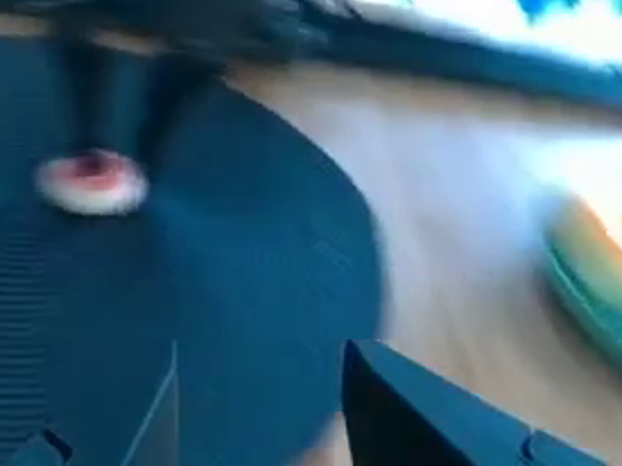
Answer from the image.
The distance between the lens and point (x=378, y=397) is 90 millimeters.
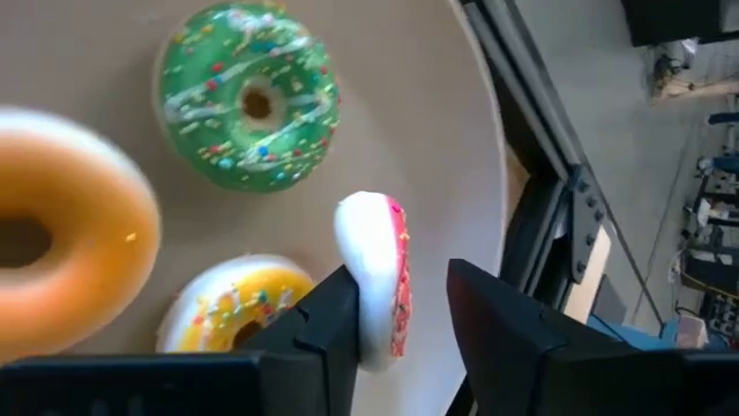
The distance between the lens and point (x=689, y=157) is 4343 millimeters.
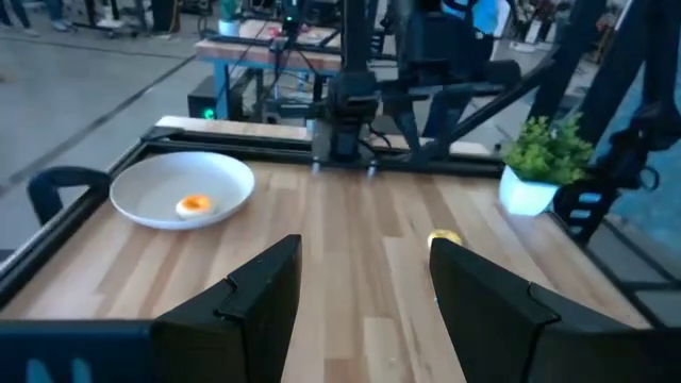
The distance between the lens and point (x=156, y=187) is 534 millimeters.
